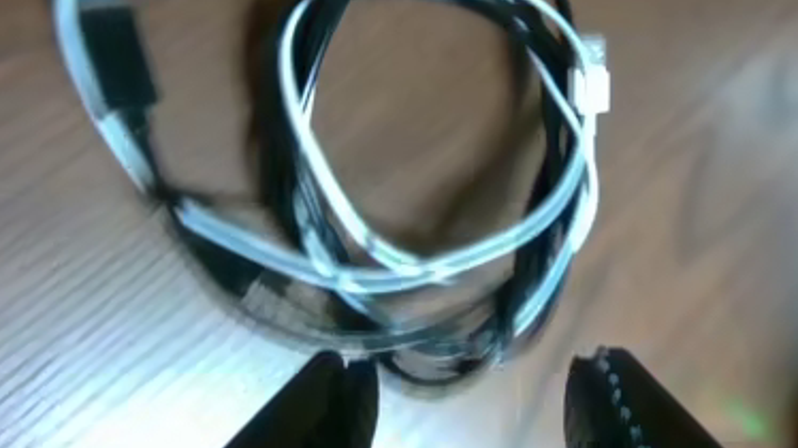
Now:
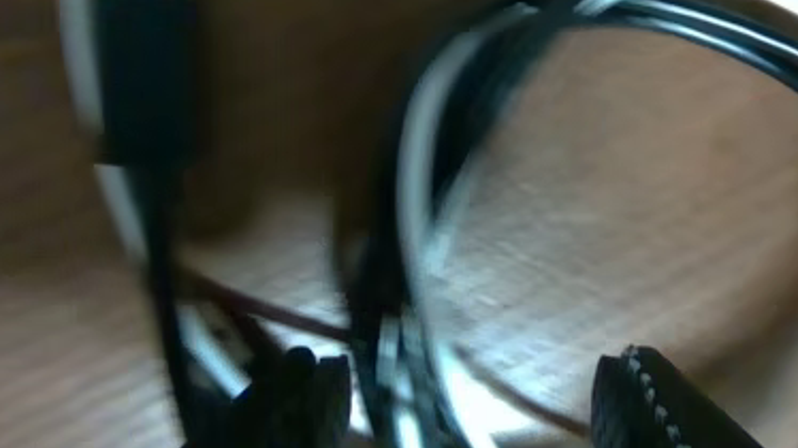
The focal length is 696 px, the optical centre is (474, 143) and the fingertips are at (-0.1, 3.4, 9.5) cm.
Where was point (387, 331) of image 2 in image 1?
[285, 189]
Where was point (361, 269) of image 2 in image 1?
[262, 158]
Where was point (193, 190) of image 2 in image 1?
[156, 127]
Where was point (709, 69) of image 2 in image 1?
[430, 11]
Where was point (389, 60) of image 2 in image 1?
[251, 32]
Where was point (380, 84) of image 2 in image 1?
[249, 47]
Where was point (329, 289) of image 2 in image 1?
[244, 175]
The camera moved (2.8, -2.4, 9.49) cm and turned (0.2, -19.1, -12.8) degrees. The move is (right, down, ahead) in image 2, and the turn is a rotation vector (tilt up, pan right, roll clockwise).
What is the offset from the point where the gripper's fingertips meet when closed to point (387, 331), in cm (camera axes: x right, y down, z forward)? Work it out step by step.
Same point in image 1: (285, 189)
Lens distortion: small
Without the rotation = (285, 189) rotated by (-0.2, 19.1, 12.8) degrees = (514, 174)
Shift in y = 174 - 331 = -157 px
Pixels from centre = 174 - 143 = 31 px
Depth = (focal length * move down - pixels from centre * move ahead) / shift = (696 * (-2.4) - 31 * 9.49) / (-157) = (-1670.4 - 294.19) / (-157) = -1964.59 / (-157) = 12.5 cm
Right of the camera = (x - centre x) * depth / focal length = (387 - 474) * 12.5 / 696 = -1.6 cm
Down from the camera = (y - centre y) * depth / focal length = (331 - 143) * 12.5 / 696 = 3.4 cm
Offset = (right, down, depth) - fingertips = (-1.6, 3.4, 12.5) - (-0.1, 3.4, 9.5) = (-1.5, 0.0, 3.0) cm
If I closed now, would that point be between the fingertips? no
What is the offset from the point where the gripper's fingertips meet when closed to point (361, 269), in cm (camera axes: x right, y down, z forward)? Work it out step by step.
Same point in image 1: (262, 158)
Lens distortion: small
Without the rotation = (262, 158) rotated by (-0.2, 19.1, 12.8) degrees = (500, 140)
Shift in x = 500 - 361 = 139 px
Pixels from centre = 500 - 474 = 26 px
Depth = (focal length * move right - pixels from centre * move ahead) / shift = (696 * 2.8 - 26 * 9.49) / 139 = (1948.8 - 246.74) / 139 = 1702.06 / 139 = 12.2 cm
Right of the camera = (x - centre x) * depth / focal length = (361 - 474) * 12.2 / 696 = -2.0 cm
Down from the camera = (y - centre y) * depth / focal length = (269 - 143) * 12.2 / 696 = 2.2 cm
Offset = (right, down, depth) - fingertips = (-2.0, 2.2, 12.2) - (-0.1, 3.4, 9.5) = (-1.9, -1.2, 2.7) cm
If I closed now, would that point be between the fingertips? no
